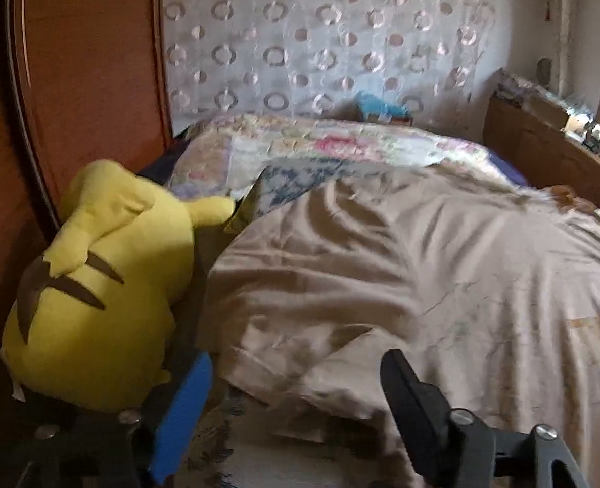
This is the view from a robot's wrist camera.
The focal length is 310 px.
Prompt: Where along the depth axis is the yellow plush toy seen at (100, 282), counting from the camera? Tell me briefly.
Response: Approximately 32 centimetres.

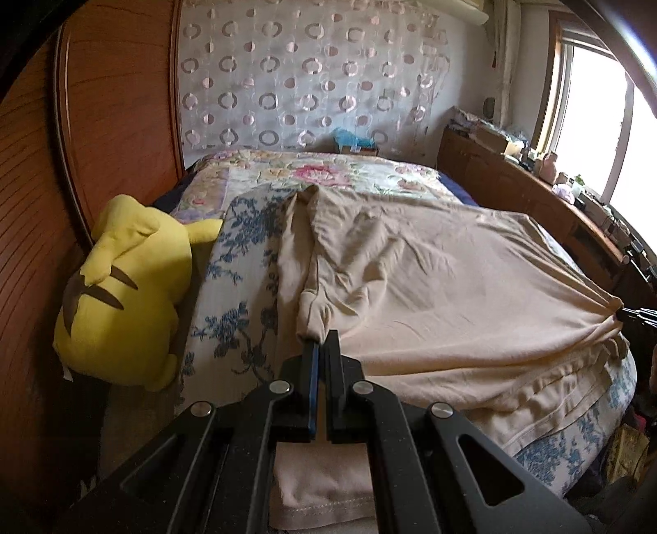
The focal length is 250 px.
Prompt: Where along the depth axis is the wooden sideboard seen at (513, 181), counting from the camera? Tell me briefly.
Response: Approximately 128 centimetres.

